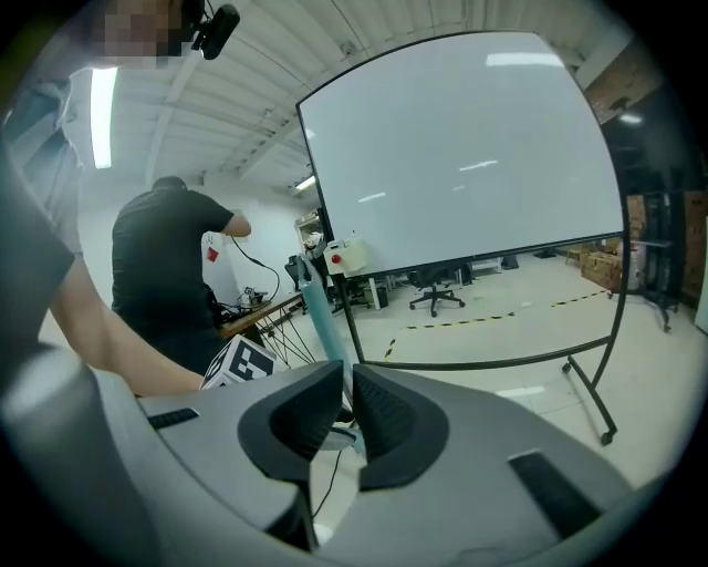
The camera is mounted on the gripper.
Given pixel (243,244) and pixel (485,329), return the one closer to the camera.
Answer: pixel (485,329)
depth from camera for pixel (492,186)
Answer: 0.36 m
Tell me whether pixel (483,329) is closer to the camera than pixel (495,269). Return a boolean.
Answer: true
Would pixel (467,348) be farther from the viewpoint than pixel (301,141)? Return a boolean.
Answer: false
